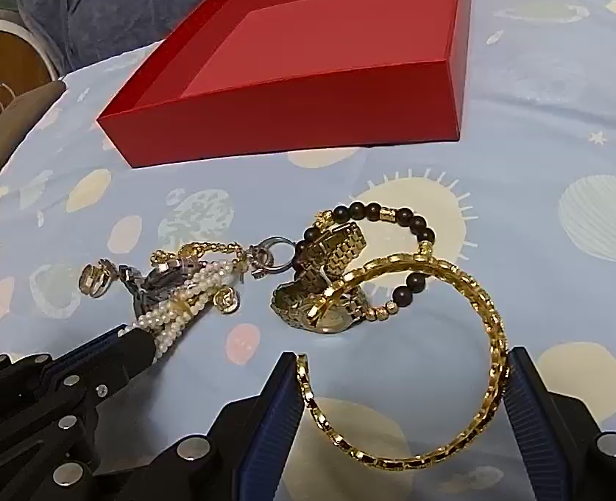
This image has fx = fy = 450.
From the viewpoint of this photo, pixel [170, 44] is 13.7 inches away.
Pixel [50, 246] has a depth from the camera of 12.0 inches.
The depth of pixel [278, 68] exceeds that of pixel [392, 225] by 5.0 inches.
The nearer to the camera, of pixel [143, 281] and pixel [357, 77], is pixel [357, 77].
